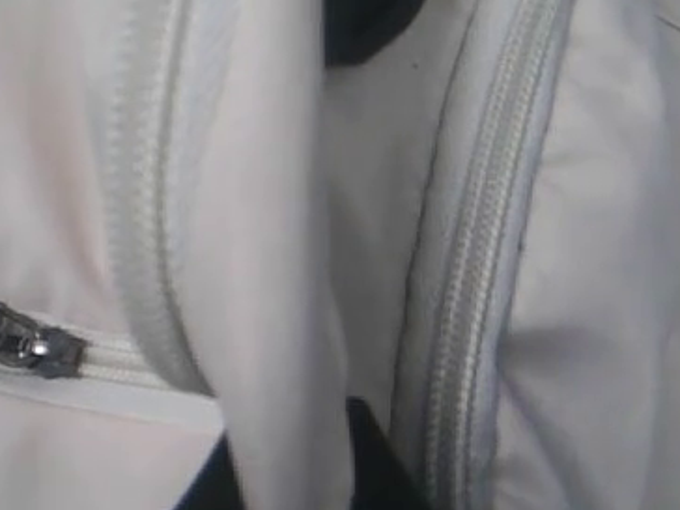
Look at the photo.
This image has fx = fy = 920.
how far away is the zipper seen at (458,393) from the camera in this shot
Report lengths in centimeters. ~13 centimetres
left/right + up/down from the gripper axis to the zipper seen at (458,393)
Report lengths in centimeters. right: 2 centimetres; up: 0 centimetres
